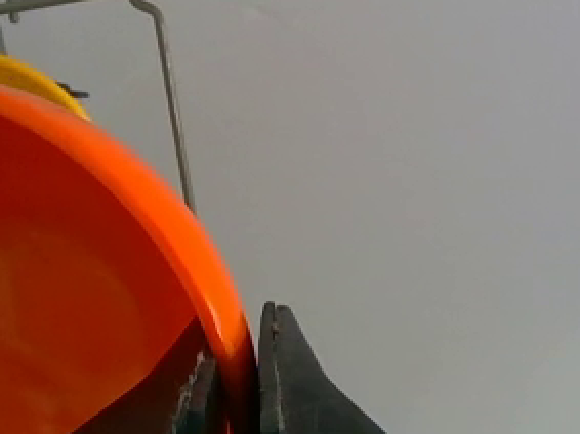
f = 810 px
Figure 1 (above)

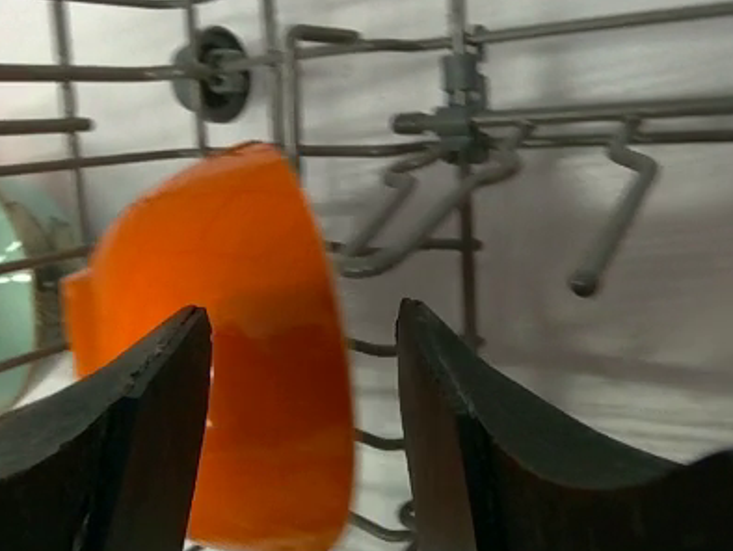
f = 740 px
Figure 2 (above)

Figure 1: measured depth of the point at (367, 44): 42.7 centimeters
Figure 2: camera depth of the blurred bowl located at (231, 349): 16.4 centimeters
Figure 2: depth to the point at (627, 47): 19.1 centimeters
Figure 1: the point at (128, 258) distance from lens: 15.9 centimeters
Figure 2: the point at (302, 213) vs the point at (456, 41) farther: the point at (456, 41)
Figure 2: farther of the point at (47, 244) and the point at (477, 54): the point at (47, 244)
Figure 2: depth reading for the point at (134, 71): 24.9 centimeters
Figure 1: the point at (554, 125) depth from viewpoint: 42.9 centimeters
